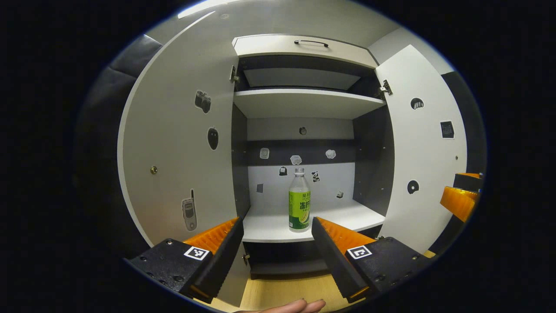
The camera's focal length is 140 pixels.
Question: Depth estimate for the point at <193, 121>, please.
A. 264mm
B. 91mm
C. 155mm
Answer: C. 155mm

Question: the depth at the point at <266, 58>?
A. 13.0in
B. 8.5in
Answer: A. 13.0in

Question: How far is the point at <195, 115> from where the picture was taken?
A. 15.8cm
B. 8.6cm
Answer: A. 15.8cm

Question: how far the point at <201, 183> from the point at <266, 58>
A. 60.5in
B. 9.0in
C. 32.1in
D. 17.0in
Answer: D. 17.0in

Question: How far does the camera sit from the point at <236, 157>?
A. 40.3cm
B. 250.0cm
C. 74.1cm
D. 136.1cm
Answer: A. 40.3cm

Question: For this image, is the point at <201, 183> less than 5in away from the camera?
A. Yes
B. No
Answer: B. No

